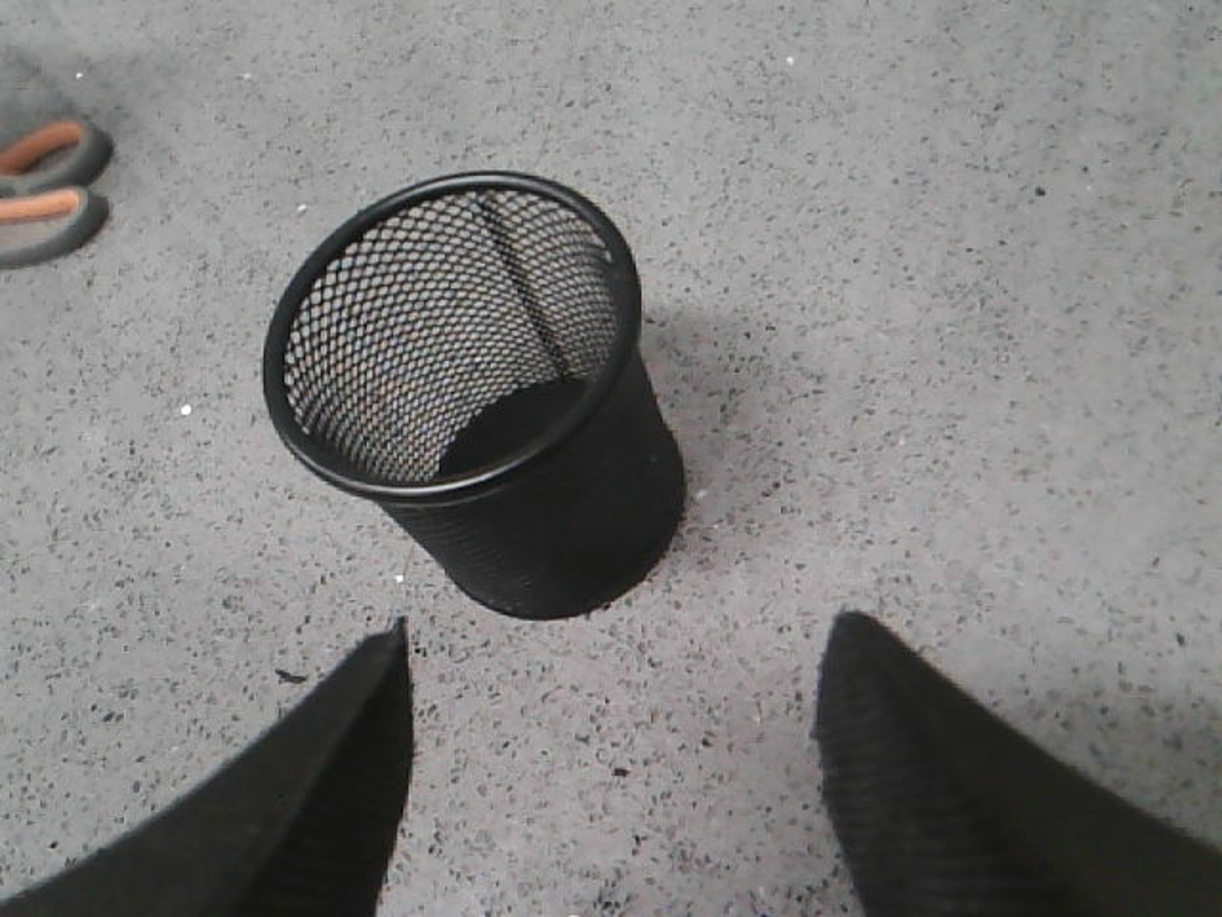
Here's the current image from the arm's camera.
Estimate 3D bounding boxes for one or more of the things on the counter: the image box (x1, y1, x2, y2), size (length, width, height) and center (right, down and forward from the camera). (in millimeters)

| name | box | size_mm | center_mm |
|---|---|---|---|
| black mesh pen holder | [263, 174, 684, 619] | [86, 84, 95] | [-27, -9, 249] |

